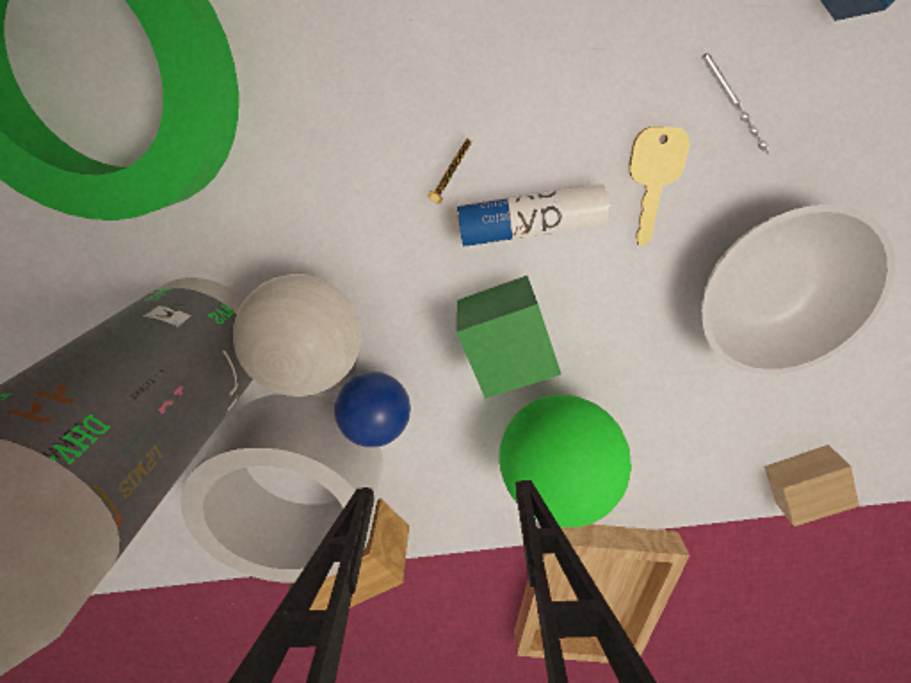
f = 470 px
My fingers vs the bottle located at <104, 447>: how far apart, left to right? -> Left: 10.5 cm
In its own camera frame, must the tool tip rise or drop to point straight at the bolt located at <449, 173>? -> Up
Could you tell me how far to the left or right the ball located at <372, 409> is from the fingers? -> Left: 3.8 cm
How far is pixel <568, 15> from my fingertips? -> 18.5 cm
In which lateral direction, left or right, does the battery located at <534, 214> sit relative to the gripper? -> Right
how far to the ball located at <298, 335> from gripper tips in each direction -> Left: 6.2 cm; up: 1.0 cm; forward: 7.7 cm
